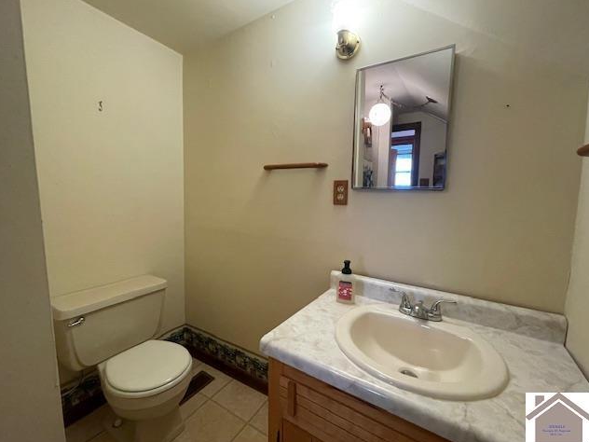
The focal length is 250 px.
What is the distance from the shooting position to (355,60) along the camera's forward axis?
112cm

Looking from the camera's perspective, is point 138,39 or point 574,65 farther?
point 138,39

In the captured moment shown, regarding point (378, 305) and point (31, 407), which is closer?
point (31, 407)

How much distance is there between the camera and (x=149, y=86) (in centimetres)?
160

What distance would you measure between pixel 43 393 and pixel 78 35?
1.61 meters

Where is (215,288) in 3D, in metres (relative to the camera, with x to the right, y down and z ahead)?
(-0.56, 0.48, 1.74)

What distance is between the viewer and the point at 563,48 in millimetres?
773

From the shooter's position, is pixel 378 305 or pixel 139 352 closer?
pixel 378 305

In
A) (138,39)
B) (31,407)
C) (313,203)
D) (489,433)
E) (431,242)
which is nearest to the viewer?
(489,433)

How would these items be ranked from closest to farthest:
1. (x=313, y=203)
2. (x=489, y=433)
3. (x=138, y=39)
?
1. (x=489, y=433)
2. (x=313, y=203)
3. (x=138, y=39)

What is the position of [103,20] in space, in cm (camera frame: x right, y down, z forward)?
(-105, -111, 137)

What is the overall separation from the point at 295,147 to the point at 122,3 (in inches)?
46.3

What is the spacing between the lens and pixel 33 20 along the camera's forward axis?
114 cm

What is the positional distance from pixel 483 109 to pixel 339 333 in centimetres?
94

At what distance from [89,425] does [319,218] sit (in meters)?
1.67

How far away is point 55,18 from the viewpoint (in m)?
1.20

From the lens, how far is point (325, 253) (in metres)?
1.26

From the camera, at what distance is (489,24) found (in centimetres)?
86

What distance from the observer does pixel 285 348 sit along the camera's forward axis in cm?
74

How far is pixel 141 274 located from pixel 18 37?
1.34 m

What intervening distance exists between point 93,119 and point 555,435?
2.12 metres

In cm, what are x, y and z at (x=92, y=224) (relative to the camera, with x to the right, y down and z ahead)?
(-114, 2, 139)

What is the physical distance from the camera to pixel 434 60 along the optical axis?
0.94 metres
